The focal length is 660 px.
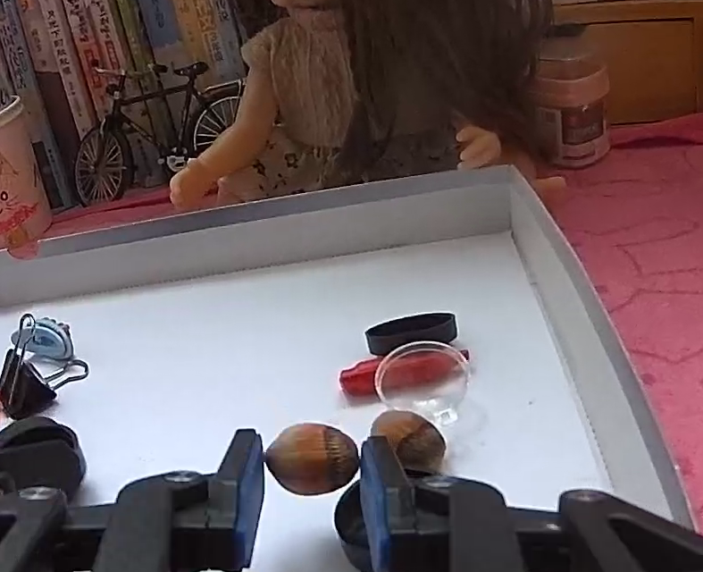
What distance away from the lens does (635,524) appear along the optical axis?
0.080m

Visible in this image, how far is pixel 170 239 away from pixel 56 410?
10.9cm

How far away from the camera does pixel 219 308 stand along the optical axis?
0.301m

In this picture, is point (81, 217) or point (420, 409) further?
point (81, 217)

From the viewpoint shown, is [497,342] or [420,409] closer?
[420,409]

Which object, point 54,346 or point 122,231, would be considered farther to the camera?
point 122,231

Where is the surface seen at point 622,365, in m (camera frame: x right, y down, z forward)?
(0.074, 0.021, 0.171)

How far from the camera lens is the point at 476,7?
297 millimetres

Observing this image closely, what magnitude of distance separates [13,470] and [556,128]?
0.329 metres

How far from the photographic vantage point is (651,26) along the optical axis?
1.251ft

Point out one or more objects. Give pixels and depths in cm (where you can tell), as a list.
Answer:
- clear dome (423,381)
- black ring cap (413,332)
- tray (605,345): 18.5 cm
- brown nut (314,458): 14.6 cm

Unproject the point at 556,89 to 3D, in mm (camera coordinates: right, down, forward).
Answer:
(118, -112, 358)

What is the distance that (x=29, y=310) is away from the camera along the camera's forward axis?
332 millimetres

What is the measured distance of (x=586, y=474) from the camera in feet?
0.591

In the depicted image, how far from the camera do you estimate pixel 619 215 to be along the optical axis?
321mm

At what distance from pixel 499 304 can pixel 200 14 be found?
1.073 ft

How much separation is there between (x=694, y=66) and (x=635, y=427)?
333 millimetres

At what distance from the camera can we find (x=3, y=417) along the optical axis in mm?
247
